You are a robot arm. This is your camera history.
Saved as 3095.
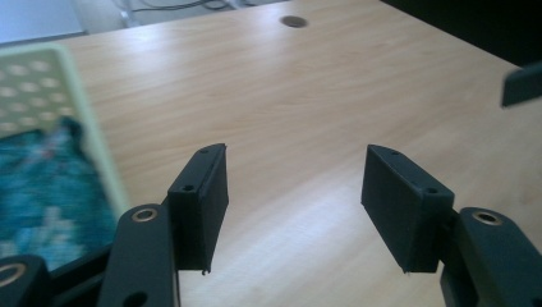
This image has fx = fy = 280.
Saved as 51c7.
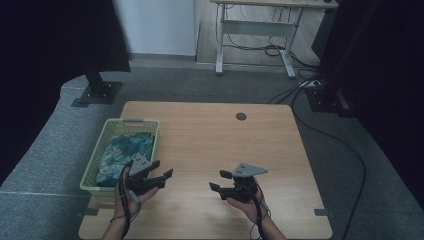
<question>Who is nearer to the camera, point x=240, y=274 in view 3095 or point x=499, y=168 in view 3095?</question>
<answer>Point x=240, y=274 in view 3095</answer>
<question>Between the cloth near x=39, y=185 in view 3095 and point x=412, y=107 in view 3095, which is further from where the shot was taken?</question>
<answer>Point x=412, y=107 in view 3095</answer>
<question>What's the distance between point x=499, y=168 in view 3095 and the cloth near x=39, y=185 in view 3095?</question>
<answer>~42 centimeters</answer>
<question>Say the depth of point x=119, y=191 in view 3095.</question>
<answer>~15 centimeters</answer>
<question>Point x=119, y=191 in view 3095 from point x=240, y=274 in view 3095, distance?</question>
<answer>~10 centimeters</answer>
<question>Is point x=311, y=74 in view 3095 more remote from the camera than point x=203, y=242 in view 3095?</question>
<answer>Yes</answer>
